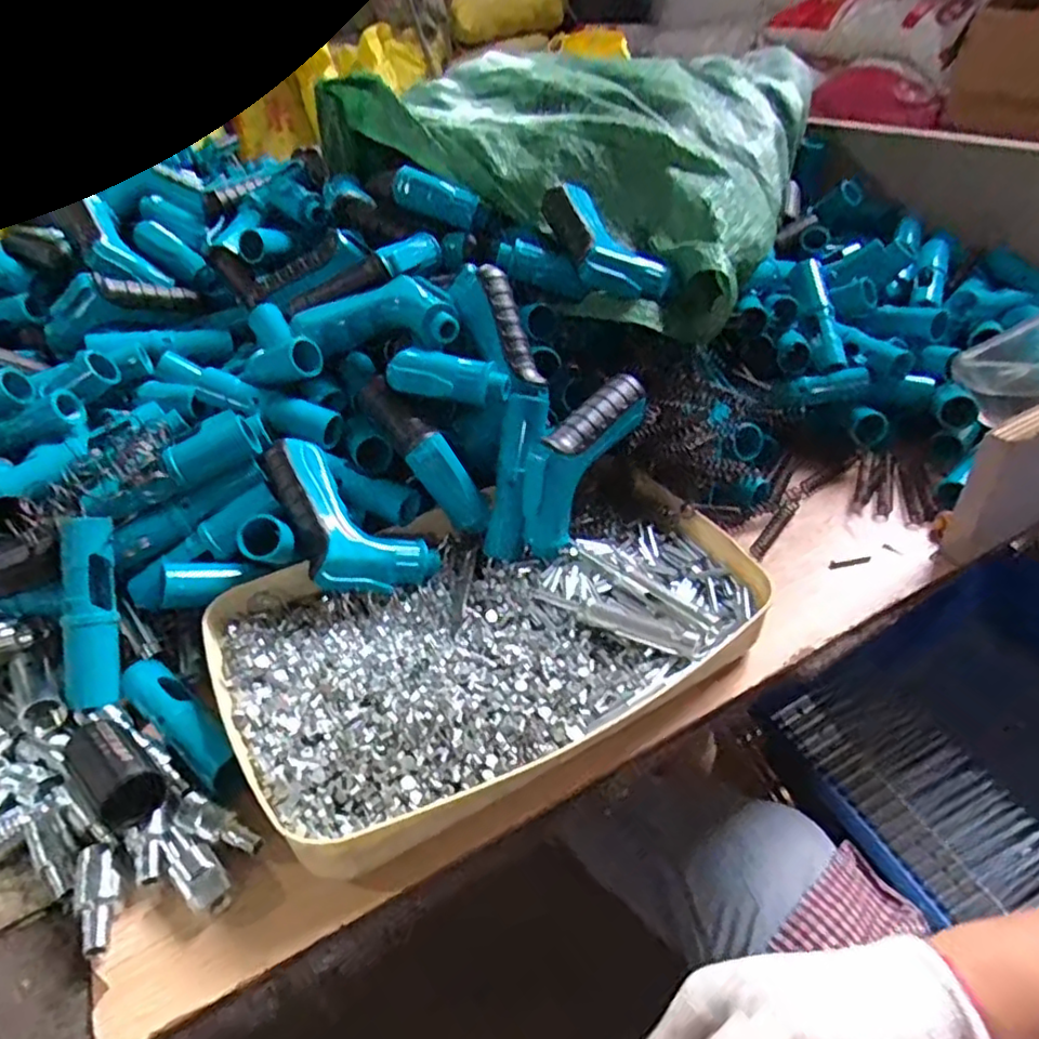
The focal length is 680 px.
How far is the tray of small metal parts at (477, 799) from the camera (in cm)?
44.8
